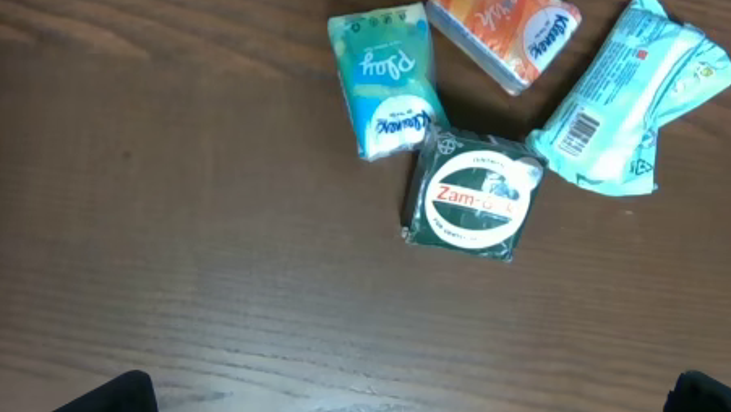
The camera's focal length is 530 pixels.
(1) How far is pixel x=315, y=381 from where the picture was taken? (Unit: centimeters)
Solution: 30.5 cm
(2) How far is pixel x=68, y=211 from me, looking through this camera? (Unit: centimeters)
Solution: 30.2 cm
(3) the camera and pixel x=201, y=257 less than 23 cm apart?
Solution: nope
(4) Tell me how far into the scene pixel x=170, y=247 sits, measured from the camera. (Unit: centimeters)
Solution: 30.4 cm
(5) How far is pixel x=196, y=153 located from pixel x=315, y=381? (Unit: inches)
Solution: 5.8 in
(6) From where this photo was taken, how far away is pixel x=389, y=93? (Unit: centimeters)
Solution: 27.5 cm
